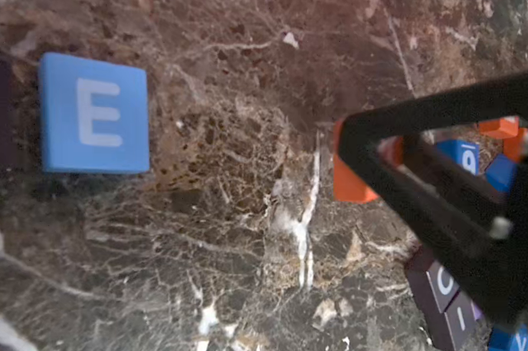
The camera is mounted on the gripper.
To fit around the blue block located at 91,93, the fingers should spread 30 mm.
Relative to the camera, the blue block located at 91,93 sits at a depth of 116 mm.
